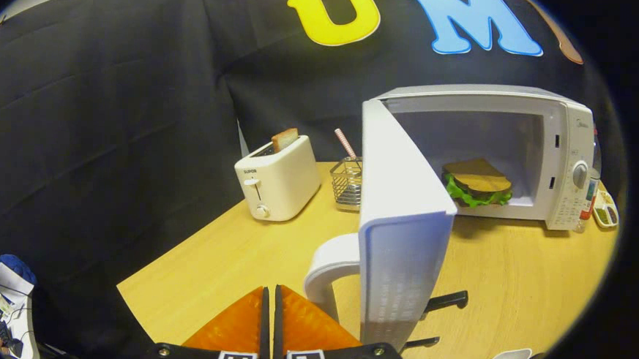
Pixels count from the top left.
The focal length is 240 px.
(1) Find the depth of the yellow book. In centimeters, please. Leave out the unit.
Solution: not visible
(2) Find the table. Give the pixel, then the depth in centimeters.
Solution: (210, 257), 45.2cm
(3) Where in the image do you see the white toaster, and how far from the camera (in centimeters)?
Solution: (277, 178), 47.8cm
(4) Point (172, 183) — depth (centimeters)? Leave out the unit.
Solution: 76.8
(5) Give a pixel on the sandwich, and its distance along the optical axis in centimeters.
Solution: (477, 183), 31.9cm
